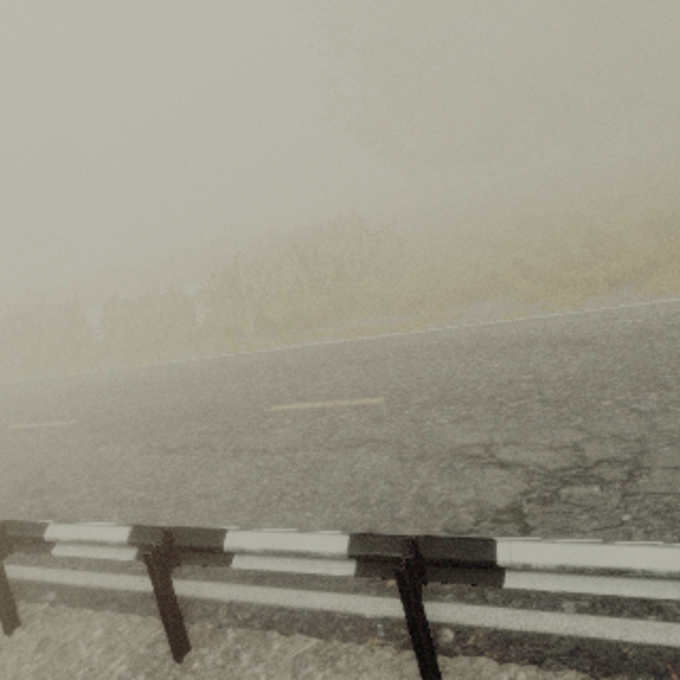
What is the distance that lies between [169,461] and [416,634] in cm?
522

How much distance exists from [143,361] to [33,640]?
10348mm

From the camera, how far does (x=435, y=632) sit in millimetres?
4841

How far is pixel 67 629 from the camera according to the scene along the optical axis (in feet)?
20.3

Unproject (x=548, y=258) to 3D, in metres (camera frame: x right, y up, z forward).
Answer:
(4.96, 2.02, 16.27)

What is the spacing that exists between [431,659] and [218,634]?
1878 millimetres

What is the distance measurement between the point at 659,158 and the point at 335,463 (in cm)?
3164

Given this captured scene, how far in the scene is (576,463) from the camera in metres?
6.20

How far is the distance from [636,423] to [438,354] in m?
4.02

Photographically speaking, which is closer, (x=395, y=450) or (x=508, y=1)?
(x=395, y=450)

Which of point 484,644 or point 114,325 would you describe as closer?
point 484,644

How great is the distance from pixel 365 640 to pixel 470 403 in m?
3.58

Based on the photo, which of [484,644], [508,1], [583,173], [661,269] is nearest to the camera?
[484,644]

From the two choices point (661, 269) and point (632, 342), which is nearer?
point (632, 342)

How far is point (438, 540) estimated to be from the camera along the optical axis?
4.42 meters

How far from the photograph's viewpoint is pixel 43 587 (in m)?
6.79

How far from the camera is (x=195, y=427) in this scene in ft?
32.3

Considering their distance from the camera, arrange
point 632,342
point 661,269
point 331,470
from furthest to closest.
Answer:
point 661,269 > point 632,342 > point 331,470

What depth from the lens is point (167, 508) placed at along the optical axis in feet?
24.8

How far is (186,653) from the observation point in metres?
5.46

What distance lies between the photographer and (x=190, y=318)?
2024 centimetres

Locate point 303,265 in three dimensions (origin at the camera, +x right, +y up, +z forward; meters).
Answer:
(-0.92, 1.94, 16.83)
